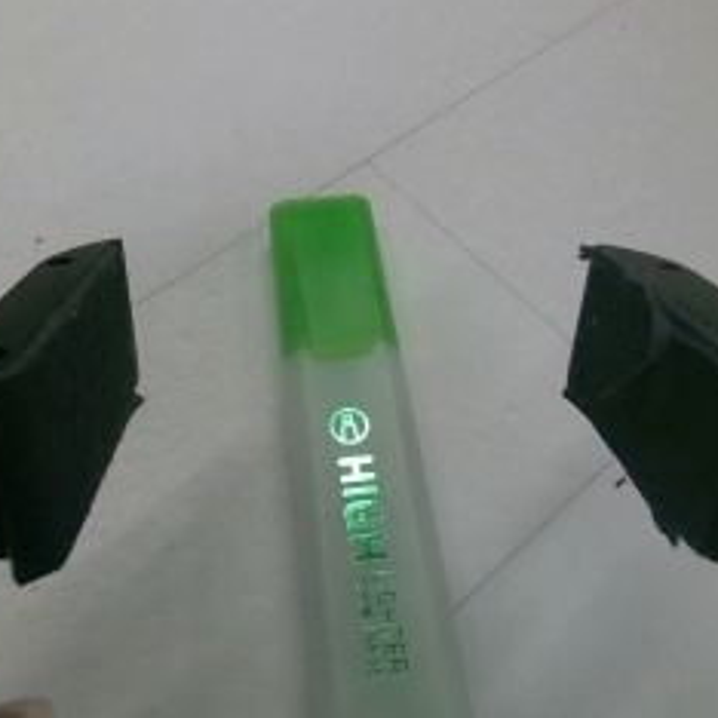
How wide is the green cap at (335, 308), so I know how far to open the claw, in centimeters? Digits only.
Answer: 2.3
